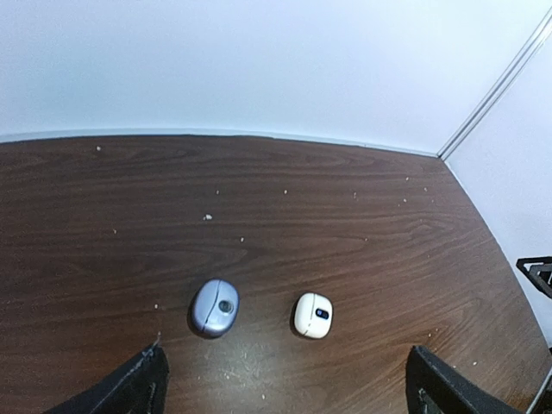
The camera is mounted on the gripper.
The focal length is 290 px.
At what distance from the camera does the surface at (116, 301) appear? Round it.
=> 11 in
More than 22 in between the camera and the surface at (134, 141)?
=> No
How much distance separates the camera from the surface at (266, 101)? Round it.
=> 20 in
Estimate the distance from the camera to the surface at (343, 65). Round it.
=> 19 in
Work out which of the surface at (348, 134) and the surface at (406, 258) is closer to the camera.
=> The surface at (406, 258)
